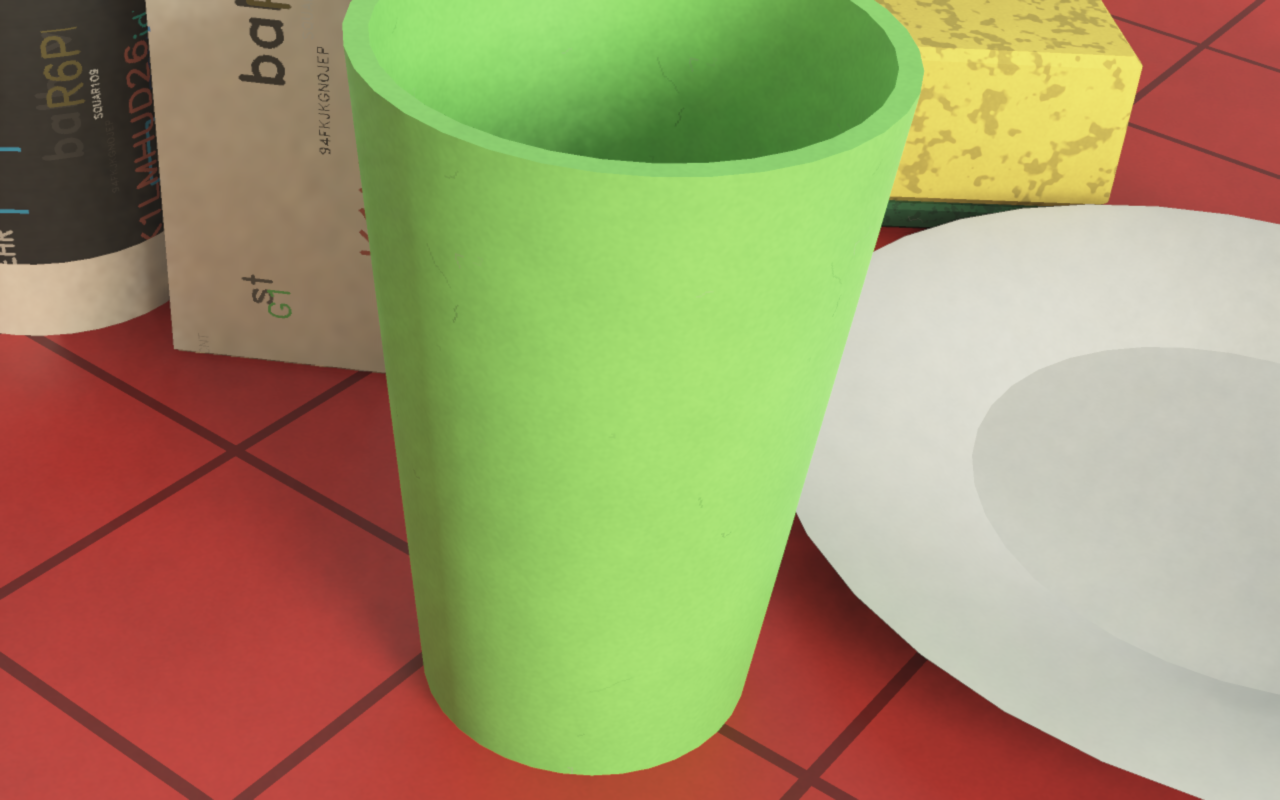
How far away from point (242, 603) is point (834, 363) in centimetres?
10.5

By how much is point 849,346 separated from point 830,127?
0.09 meters

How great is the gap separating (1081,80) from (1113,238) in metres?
0.03

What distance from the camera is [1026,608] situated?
0.926ft

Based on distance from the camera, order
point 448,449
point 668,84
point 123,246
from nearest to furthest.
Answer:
point 448,449, point 668,84, point 123,246

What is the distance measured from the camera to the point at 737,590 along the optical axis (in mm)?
246

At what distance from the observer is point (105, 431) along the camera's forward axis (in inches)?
12.44

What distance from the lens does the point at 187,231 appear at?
0.32 metres

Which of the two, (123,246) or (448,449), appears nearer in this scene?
(448,449)

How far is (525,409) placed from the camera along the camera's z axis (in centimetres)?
21.8

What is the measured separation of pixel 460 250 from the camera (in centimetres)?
20.8

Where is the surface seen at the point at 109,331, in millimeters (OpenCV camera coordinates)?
(-97, -12, 340)

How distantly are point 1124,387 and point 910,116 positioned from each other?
0.14m

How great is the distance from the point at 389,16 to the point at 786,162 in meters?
0.06

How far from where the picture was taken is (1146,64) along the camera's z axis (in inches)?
18.59

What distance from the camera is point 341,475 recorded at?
311 millimetres

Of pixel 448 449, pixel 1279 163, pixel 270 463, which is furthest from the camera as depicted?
pixel 1279 163

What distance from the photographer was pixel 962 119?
0.38 metres

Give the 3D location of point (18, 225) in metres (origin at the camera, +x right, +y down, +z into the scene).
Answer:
(-0.108, -0.030, 0.324)

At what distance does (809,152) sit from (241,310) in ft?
0.51

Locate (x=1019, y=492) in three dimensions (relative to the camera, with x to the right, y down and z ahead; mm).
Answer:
(64, 16, 315)

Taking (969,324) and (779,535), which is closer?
(779,535)

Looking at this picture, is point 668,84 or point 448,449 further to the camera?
point 668,84
